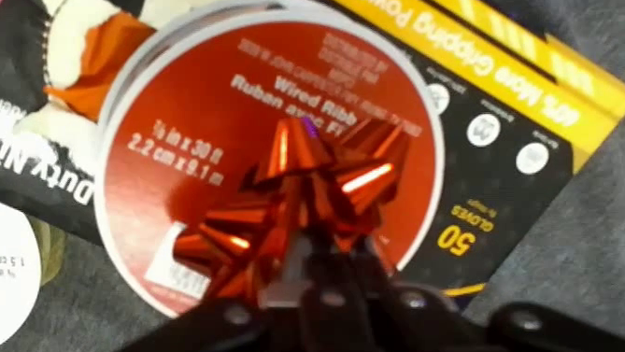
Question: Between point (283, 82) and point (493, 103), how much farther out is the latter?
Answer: 4.7 cm

